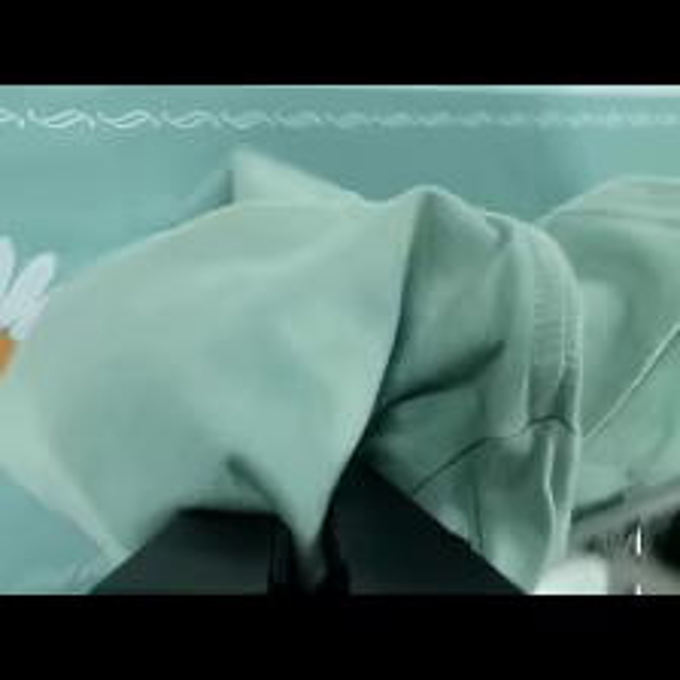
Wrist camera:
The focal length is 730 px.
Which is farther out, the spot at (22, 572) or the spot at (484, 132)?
spot at (484, 132)
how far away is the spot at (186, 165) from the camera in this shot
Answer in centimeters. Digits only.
40.5
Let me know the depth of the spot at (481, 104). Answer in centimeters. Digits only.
50.4
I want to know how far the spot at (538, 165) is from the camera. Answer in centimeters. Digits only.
53.0
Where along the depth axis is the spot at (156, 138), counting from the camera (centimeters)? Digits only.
39.7
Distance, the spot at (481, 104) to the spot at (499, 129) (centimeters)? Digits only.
2.2
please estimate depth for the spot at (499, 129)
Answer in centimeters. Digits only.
51.2
